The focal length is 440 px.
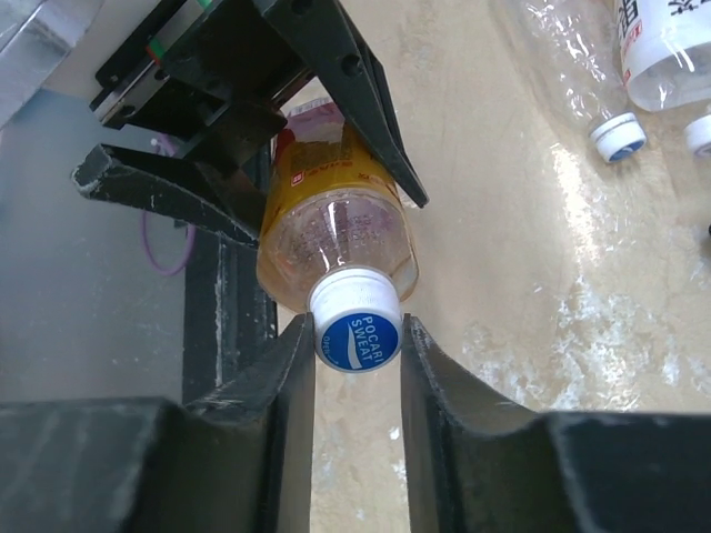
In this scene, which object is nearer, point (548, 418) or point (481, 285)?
point (548, 418)

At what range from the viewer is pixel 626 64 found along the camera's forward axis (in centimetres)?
29.9

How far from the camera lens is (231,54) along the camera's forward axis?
0.160m

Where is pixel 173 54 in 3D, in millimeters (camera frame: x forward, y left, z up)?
(143, 63, 72)

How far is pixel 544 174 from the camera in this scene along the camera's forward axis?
35.3cm

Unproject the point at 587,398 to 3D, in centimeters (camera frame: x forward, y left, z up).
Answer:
(30.7, -15.8, -8.8)

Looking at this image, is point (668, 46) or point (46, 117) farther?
point (46, 117)

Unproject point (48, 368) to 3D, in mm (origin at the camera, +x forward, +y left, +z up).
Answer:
(529, 387, -116)

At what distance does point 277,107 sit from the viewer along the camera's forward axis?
0.730 feet

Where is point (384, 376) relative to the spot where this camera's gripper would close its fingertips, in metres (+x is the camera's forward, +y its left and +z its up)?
(0.219, -0.019, -0.069)

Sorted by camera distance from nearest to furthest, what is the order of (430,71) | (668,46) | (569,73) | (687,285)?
(668,46) < (687,285) < (569,73) < (430,71)

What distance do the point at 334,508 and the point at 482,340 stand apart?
0.607 feet

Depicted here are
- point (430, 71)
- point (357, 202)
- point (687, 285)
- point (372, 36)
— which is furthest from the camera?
point (372, 36)

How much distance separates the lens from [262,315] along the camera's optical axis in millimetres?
426

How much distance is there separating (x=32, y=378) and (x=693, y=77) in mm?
729

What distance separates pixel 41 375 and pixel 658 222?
0.668 metres

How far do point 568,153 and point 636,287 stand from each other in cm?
11.7

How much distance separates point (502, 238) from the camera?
1.165 feet

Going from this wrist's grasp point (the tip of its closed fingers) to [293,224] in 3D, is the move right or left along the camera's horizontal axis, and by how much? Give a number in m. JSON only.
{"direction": "left", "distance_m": 0.025}

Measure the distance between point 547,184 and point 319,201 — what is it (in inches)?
10.05

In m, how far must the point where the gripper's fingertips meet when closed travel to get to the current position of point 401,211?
0.048

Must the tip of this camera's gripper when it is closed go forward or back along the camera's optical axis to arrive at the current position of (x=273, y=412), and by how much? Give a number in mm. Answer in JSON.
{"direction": "back", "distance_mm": 77}

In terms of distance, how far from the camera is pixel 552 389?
31.7 cm

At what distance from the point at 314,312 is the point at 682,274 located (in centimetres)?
28.6

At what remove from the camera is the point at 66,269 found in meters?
0.559

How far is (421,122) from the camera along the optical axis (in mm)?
409

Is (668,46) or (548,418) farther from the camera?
(668,46)
